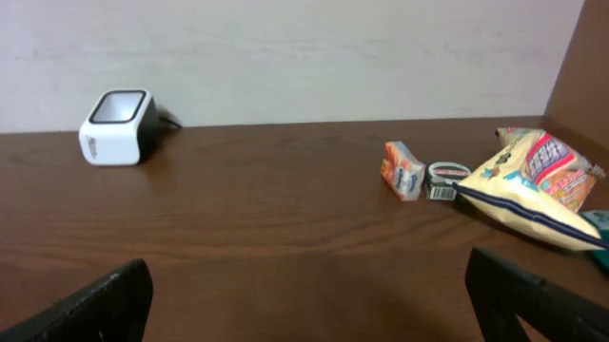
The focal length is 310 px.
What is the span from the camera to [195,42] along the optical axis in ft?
1.70

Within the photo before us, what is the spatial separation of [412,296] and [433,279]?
0.03 metres

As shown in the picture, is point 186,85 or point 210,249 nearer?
point 210,249

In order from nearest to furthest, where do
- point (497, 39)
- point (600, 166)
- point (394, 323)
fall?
point (394, 323) < point (600, 166) < point (497, 39)

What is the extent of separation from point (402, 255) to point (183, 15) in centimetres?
48.5

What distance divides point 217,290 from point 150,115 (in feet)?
1.13

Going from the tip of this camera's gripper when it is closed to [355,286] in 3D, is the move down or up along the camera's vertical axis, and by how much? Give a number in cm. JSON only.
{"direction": "down", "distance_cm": 7.4}

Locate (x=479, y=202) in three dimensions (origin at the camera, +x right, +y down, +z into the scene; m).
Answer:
(0.189, 0.035, 0.327)

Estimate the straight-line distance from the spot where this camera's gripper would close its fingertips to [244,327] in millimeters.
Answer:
191

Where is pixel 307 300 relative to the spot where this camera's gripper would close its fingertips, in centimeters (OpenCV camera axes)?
(0.6, 8.2, 17.9)

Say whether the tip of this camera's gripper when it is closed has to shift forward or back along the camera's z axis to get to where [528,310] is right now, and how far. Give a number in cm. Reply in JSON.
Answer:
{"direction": "back", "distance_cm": 2.7}

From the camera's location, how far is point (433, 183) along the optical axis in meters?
0.39

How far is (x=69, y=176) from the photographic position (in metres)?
0.45

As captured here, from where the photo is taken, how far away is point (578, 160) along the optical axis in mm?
364

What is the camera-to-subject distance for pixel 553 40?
547 millimetres

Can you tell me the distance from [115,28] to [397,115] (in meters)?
0.52

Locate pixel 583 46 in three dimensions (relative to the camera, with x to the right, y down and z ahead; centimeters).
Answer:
(49.1, -21.6, 53.4)

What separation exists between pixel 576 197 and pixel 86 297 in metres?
0.46

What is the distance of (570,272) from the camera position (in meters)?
0.30

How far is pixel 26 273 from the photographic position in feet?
0.99

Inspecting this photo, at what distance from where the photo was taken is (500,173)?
318 mm

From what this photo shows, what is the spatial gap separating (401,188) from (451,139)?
222 mm

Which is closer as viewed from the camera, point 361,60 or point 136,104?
point 136,104

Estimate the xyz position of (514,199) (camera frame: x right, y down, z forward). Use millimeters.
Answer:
(211, 29, 304)

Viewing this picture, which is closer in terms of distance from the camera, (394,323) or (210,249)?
(394,323)

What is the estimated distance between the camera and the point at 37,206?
0.39 metres

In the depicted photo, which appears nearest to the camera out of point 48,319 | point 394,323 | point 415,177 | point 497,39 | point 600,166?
point 48,319
